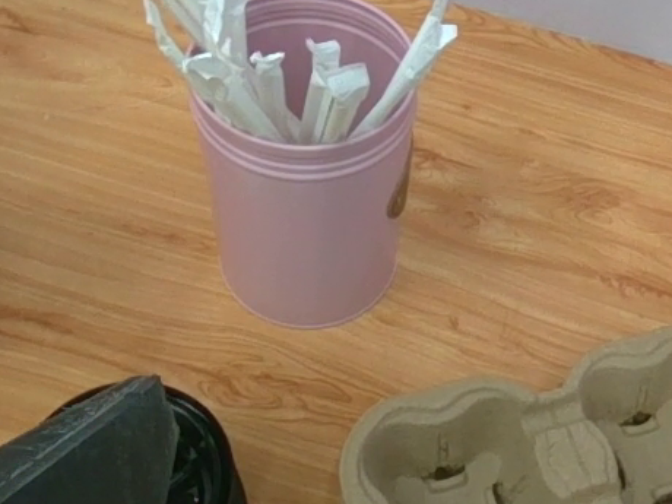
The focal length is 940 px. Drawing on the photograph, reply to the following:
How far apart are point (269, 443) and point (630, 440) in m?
0.190

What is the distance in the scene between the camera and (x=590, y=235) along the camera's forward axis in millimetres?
581

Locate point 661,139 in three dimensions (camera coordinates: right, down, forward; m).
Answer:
(0.222, -0.077, 0.625)

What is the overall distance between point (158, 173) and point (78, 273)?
8.4cm

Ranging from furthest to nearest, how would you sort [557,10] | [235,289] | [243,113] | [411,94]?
[557,10]
[235,289]
[411,94]
[243,113]

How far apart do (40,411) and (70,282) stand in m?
0.080

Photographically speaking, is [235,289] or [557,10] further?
[557,10]

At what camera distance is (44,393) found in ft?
1.712

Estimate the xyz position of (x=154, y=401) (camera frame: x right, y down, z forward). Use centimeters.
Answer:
(-2.7, 2.2, 14.4)

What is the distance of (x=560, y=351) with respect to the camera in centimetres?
53.5

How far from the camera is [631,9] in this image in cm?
63.9

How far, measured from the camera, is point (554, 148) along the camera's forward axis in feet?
2.036

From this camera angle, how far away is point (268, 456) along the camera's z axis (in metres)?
0.500

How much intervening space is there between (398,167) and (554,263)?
0.508ft

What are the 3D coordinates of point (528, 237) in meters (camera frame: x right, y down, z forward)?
(0.121, -0.009, 0.580)

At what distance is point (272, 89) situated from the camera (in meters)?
0.396

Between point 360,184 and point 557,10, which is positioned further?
point 557,10

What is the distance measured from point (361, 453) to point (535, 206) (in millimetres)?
236

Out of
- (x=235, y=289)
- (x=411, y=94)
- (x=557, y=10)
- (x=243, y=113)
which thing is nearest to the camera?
(x=243, y=113)

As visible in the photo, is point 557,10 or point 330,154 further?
point 557,10

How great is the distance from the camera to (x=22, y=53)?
2.169 ft

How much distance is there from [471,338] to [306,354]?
9.5 centimetres

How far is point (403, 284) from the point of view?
56.1 cm
